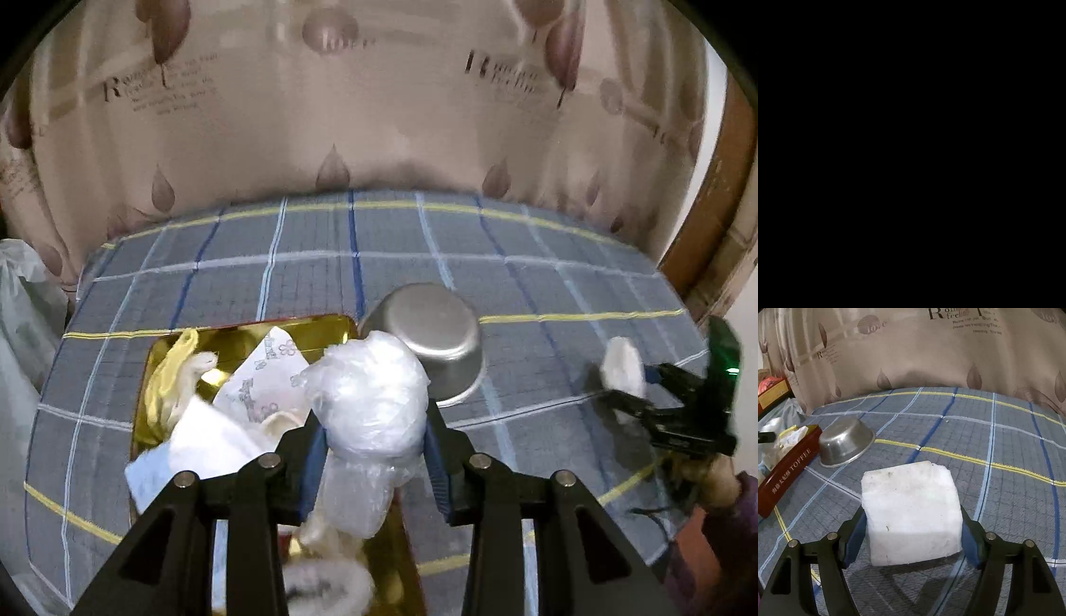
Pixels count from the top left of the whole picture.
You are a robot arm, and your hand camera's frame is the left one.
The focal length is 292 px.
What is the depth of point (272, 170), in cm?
35.7
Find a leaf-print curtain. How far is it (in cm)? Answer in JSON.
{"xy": [379, 119], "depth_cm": 32.5}
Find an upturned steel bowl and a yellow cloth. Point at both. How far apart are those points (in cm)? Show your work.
Upturned steel bowl: pixel (435, 340), depth: about 22.4 cm
Yellow cloth: pixel (166, 375), depth: about 15.4 cm
Gap in the image plane: about 18.5 cm
Depth gap = 22.4 - 15.4 = 7.0 cm
Total distance = sqrt(gap in the image plane^2 + depth gap^2) = sqrt(18.5^2 + 7.0^2) = 19.8 cm
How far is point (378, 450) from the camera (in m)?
0.09
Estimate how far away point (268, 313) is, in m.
0.28
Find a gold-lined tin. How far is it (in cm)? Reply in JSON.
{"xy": [313, 332], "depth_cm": 21.9}
